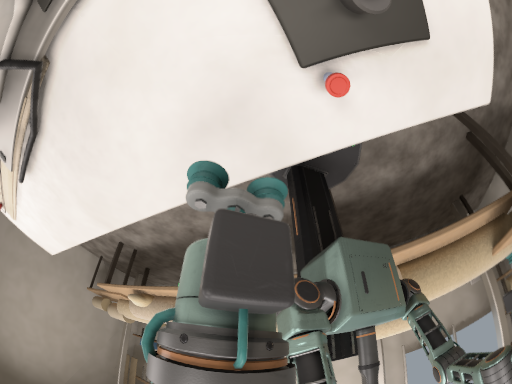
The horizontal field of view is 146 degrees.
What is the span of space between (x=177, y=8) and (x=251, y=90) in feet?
0.665

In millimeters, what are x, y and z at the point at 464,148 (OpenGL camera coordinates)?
(2000, 417, -1140)

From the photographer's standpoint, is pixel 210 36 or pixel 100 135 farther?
pixel 100 135

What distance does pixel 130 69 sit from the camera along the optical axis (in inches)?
10.98

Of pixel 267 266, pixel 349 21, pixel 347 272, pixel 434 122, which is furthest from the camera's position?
pixel 434 122

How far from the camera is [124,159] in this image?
0.438m

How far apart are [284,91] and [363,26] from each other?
0.615ft

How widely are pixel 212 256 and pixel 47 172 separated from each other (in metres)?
0.881

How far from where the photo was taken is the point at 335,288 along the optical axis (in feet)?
1.413

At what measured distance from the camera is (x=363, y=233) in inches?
83.18

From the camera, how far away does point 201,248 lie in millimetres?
91

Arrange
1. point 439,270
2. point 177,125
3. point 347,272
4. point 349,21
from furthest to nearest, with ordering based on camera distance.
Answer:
point 439,270, point 347,272, point 177,125, point 349,21

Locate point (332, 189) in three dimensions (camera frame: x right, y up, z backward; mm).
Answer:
(641, 21, -1598)

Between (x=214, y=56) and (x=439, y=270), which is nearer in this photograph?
(x=214, y=56)

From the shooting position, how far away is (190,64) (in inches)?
11.29

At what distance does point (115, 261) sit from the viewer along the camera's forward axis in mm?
2280

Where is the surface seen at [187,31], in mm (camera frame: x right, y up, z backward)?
(-113, 264, -242)

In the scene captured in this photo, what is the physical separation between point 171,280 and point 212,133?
161.02 inches

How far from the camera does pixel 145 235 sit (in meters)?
2.273

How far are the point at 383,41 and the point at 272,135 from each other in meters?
0.286

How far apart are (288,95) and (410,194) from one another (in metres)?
1.993

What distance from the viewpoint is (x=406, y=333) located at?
5.055ft

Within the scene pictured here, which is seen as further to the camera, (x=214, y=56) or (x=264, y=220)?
(x=214, y=56)
